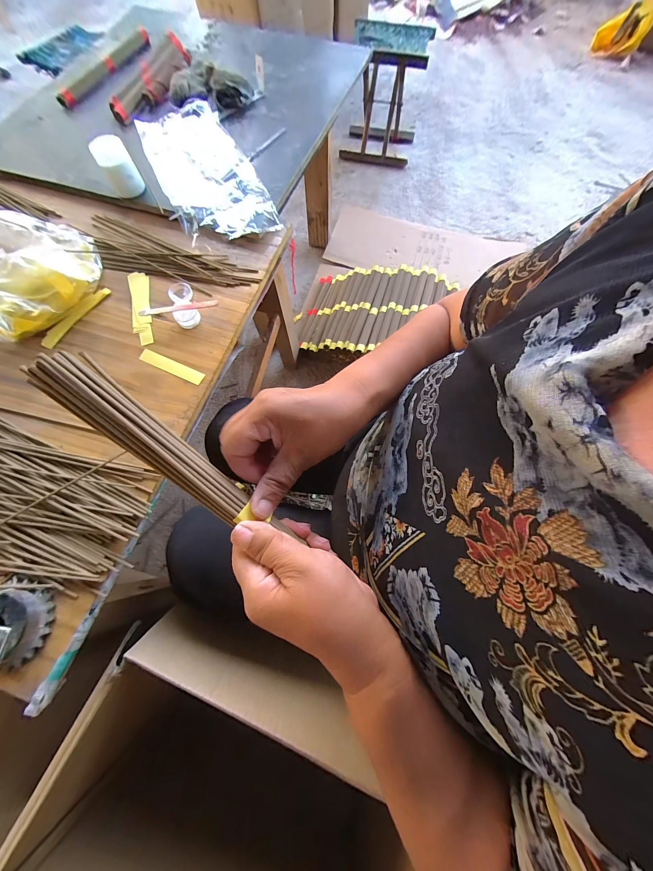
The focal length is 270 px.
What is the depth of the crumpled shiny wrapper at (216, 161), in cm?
54.9
